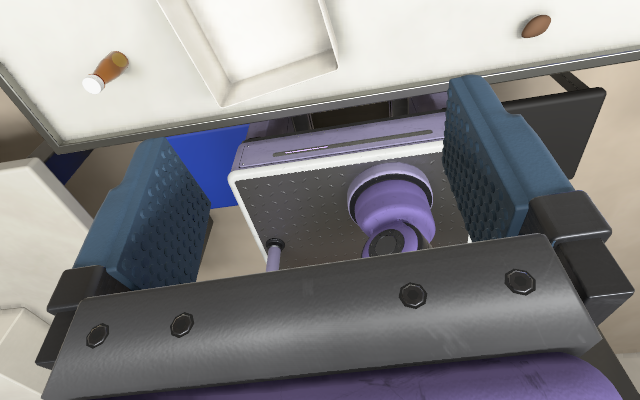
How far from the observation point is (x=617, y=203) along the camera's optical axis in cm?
214.9

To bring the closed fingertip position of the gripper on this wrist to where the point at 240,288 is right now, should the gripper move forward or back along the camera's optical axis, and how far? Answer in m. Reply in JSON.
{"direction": "back", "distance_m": 0.061}

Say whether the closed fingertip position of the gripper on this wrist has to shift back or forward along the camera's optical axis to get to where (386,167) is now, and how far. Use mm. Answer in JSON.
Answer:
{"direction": "forward", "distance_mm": 614}

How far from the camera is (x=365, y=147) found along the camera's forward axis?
768 mm

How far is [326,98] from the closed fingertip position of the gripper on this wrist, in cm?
73.6

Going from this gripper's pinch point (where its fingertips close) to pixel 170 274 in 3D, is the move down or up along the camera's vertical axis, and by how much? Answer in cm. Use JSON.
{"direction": "down", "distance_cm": 4.2}

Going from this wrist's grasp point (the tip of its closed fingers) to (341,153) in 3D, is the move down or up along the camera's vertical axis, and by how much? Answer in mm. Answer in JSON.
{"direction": "up", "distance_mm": 83}

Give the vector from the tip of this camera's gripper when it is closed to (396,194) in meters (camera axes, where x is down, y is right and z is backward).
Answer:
(0.007, 0.155, -0.574)

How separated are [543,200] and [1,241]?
1606 millimetres

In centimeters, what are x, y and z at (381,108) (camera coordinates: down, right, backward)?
(-44.5, 29.9, -172.0)

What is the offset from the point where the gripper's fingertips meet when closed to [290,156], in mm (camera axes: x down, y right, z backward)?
(-79, -63, -665)

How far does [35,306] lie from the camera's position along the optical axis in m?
1.493

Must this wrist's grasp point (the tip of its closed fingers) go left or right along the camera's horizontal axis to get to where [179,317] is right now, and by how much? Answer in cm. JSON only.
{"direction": "left", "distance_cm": 2.4}

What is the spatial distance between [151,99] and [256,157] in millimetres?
295

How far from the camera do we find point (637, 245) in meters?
2.418

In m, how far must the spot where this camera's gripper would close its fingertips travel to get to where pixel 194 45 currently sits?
0.665

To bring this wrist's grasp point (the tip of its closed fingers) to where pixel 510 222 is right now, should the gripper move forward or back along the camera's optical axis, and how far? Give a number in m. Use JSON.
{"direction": "back", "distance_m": 0.049}

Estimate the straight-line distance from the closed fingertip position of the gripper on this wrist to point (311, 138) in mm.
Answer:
714

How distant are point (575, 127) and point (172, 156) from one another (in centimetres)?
152.5

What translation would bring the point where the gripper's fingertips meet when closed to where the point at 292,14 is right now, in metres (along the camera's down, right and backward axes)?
(-0.357, -0.053, -0.586)
